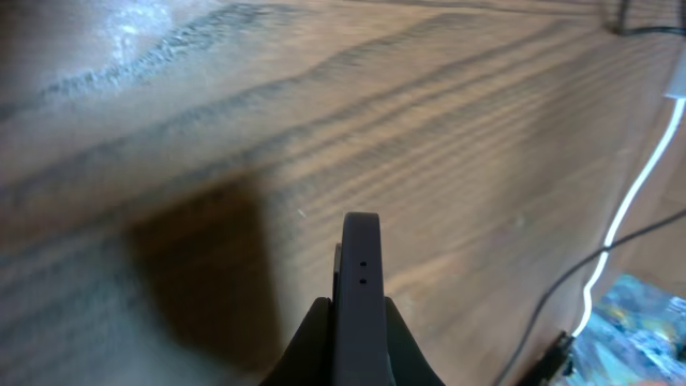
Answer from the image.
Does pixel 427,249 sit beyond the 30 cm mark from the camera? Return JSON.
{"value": false}

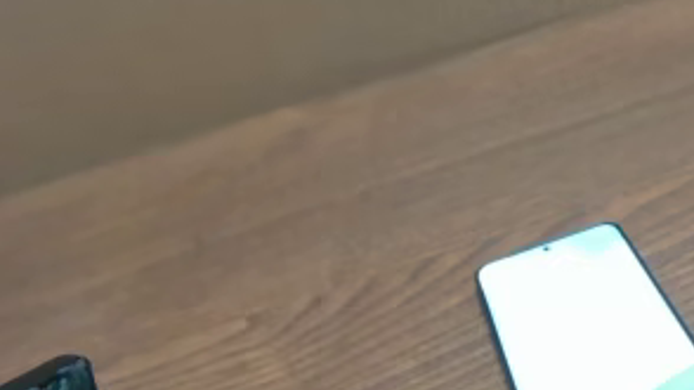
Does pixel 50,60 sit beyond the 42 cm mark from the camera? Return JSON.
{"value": true}

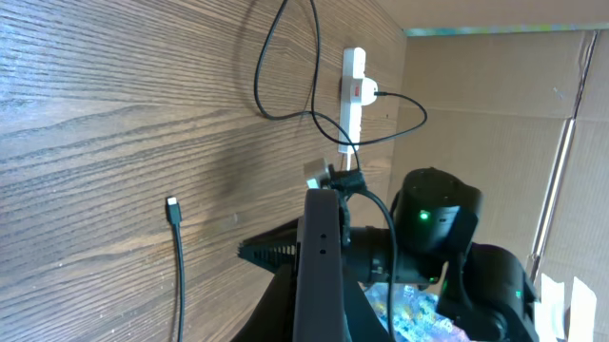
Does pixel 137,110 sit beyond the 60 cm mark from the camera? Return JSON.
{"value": false}

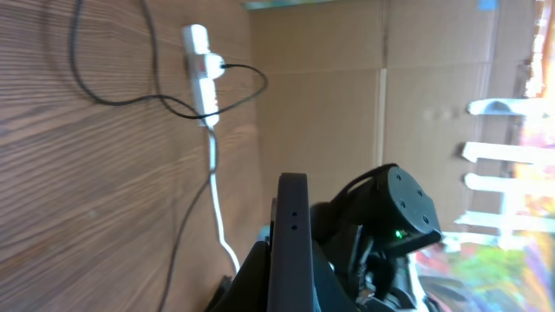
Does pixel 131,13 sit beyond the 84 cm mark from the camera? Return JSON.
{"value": false}

